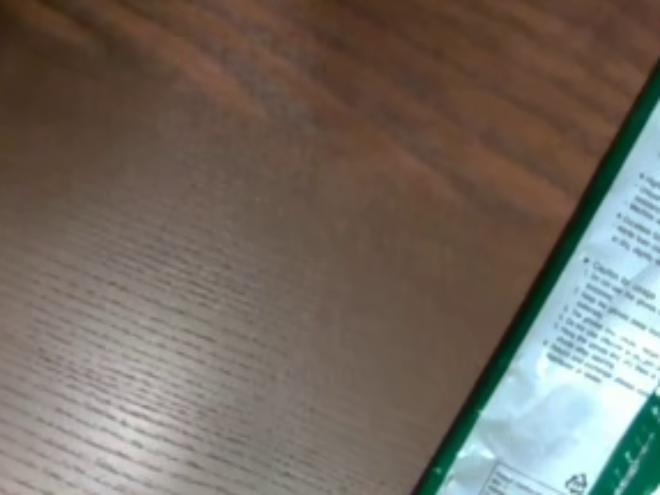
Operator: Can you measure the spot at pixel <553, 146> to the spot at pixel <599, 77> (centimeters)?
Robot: 2.8 centimeters
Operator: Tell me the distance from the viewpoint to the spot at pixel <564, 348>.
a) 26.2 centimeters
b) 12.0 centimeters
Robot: a) 26.2 centimeters
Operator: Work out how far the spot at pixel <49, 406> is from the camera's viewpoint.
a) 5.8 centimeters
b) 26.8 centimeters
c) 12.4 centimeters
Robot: b) 26.8 centimeters
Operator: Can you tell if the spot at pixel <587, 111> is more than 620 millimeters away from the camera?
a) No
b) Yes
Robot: a) No
